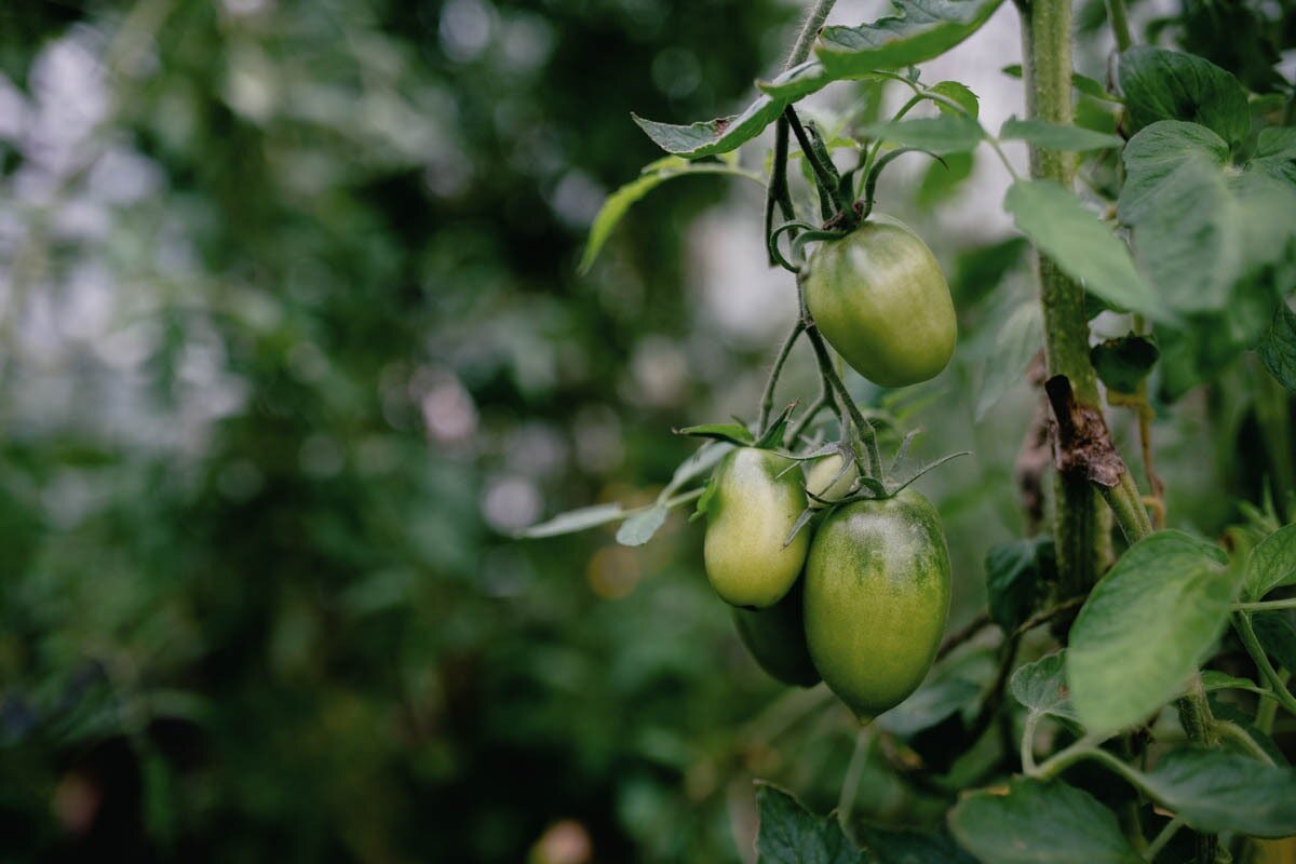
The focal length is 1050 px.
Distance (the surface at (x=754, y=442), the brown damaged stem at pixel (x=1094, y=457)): 100 millimeters
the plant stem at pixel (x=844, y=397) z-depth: 319 millimeters
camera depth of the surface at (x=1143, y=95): 310 millimeters
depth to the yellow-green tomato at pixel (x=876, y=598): 299 millimeters
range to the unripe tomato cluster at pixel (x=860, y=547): 303 millimeters
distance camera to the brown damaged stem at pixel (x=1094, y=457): 306 millimeters
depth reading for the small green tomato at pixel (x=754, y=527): 310 millimeters
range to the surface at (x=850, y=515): 310 millimeters
